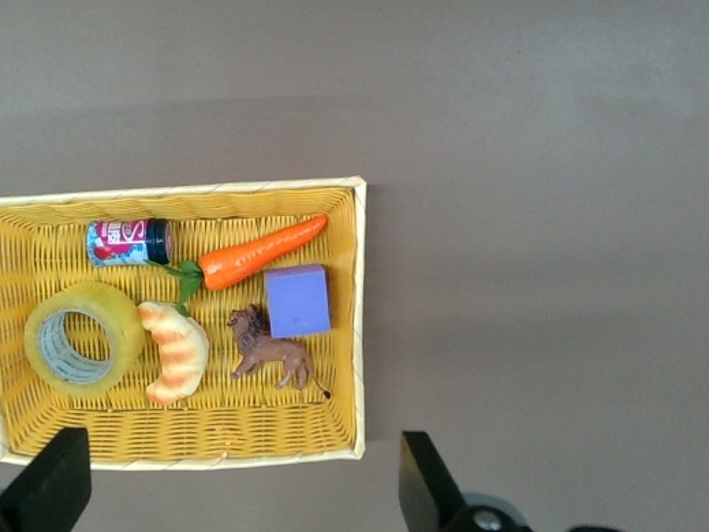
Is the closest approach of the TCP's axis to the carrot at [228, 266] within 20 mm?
no

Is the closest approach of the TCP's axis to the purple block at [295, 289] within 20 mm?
no

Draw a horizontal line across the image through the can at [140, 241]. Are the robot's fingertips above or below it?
below

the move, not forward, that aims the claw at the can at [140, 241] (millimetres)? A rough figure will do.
130 mm to the left and 27 mm up

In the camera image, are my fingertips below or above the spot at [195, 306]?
below

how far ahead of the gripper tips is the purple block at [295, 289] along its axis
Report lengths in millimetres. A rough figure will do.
approximately 361 mm

